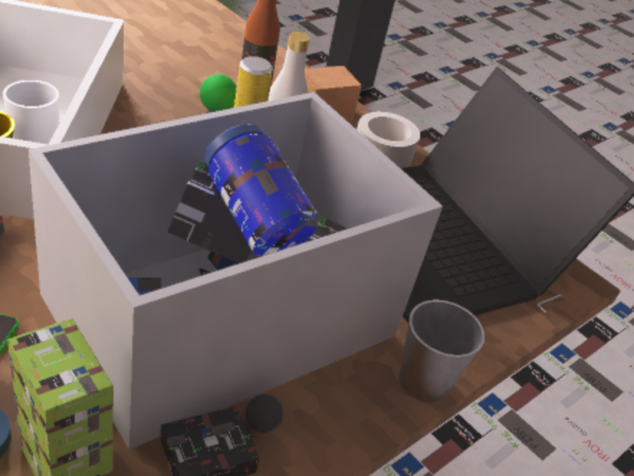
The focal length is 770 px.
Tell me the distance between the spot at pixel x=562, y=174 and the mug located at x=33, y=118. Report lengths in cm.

Somewhere around 77.4 centimetres.

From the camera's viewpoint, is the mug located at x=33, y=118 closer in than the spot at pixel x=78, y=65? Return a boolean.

True

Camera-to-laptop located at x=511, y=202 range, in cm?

That's 118.7 centimetres.

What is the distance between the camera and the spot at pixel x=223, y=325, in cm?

That's 77.8 centimetres.

